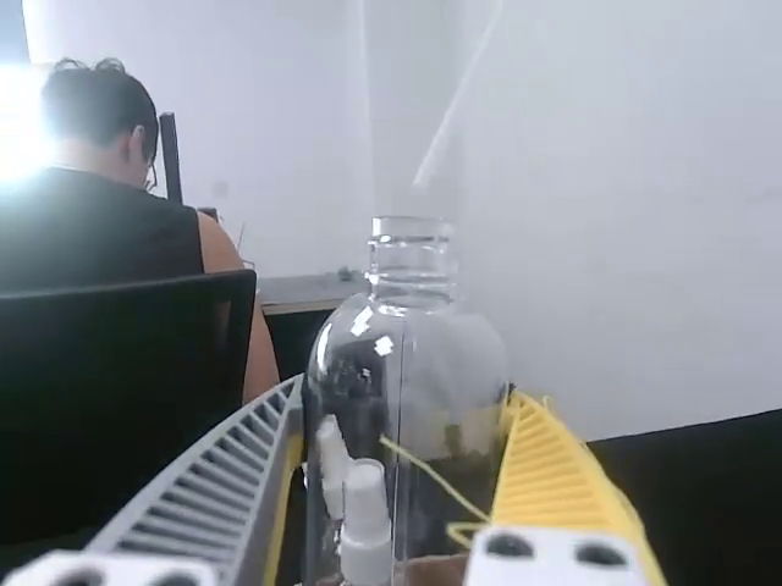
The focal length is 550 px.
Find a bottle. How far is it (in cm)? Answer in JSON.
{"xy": [408, 369], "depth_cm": 11.0}
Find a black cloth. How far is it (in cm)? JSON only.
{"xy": [77, 228], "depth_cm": 68.7}
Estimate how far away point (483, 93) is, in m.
1.443
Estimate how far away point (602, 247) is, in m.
1.078
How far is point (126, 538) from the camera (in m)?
0.079
